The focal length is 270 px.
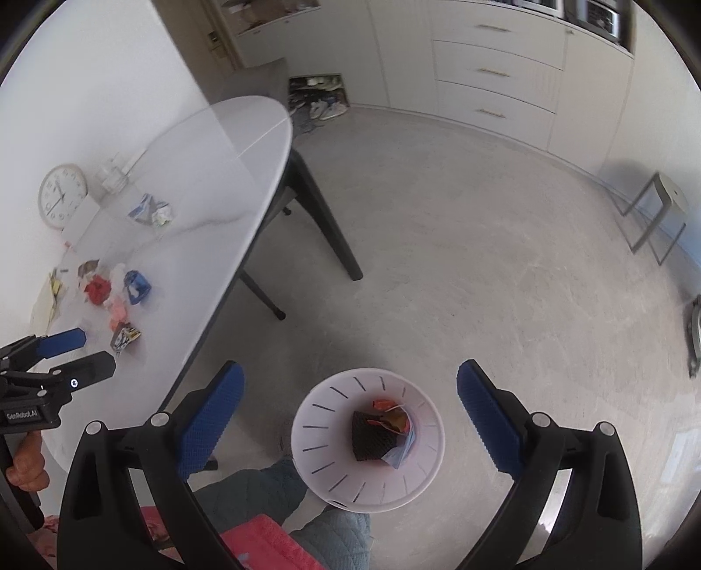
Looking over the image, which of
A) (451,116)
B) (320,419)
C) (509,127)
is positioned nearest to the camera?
(320,419)

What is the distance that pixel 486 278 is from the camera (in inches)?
39.44

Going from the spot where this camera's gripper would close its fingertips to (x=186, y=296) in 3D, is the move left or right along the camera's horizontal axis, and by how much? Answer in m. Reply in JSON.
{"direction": "left", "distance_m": 0.210}

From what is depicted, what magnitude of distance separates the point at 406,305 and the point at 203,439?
0.994m

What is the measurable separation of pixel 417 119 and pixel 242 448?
7.231 feet

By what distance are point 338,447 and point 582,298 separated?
3.676ft

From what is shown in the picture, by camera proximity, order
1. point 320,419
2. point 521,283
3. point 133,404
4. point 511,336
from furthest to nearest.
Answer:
point 521,283 > point 511,336 > point 320,419 > point 133,404

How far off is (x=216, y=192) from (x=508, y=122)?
172.1cm

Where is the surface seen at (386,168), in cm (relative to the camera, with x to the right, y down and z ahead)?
(20.8, -68.8, 142.3)

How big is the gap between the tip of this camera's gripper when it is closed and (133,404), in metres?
0.329

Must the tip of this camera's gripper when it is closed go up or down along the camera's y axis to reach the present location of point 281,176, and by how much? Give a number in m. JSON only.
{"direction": "up", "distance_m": 0.208}

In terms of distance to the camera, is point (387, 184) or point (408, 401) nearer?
point (408, 401)

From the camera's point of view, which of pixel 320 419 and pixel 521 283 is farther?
pixel 521 283

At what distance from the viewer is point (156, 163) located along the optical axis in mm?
603

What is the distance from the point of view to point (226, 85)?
28.64 inches

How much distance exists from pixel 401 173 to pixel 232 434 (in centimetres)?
152.2

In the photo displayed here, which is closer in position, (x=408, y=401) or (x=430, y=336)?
(x=408, y=401)

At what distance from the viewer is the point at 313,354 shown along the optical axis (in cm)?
101.5

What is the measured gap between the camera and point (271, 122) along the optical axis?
1.585 ft

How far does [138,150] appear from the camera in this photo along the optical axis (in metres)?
0.747

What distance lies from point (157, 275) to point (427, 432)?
1.737 ft

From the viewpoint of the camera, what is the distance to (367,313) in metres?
1.047

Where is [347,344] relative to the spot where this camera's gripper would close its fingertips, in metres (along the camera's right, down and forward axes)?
(-0.010, 0.173, 0.878)

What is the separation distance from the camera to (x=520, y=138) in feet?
4.189

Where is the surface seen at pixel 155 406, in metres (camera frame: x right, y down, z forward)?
(-0.233, 0.141, 0.239)

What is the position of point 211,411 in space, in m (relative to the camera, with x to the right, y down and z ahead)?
(-0.049, 0.043, 0.079)

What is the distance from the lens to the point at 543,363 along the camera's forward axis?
31.19 inches
